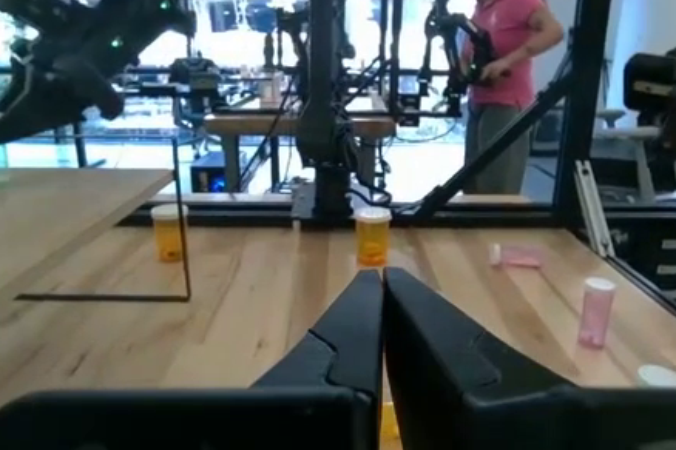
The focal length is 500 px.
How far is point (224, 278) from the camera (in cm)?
60.0
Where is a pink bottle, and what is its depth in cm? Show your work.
Location: (598, 288)
Opposite edges: (592, 347), (600, 277)
Apparent size = sqrt((600 - 592)^2 + (347 - 277)^2) = 70 px
Physical size ≈ 6.8 cm
Distance = focal length * physical size / apparent size = 500 * 6.8 / 70 = 48.6 cm
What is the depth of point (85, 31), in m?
0.429
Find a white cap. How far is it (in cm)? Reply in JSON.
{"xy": [162, 213], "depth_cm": 64.6}
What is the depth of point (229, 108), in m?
2.175
